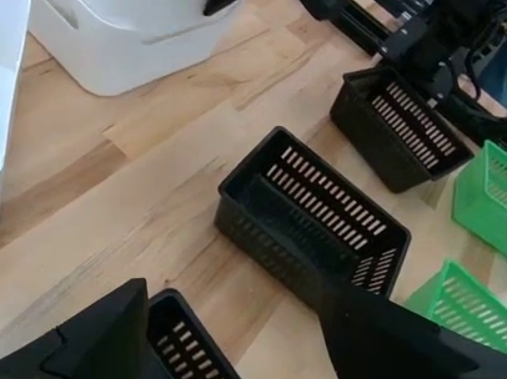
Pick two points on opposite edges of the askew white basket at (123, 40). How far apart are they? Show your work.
True size ≈ 17.4 cm
Edge pixels: (44, 46), (214, 46)
Size in the image = 214 - 44 = 170 px
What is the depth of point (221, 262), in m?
0.340
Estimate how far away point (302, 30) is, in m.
0.598
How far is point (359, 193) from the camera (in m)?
0.365
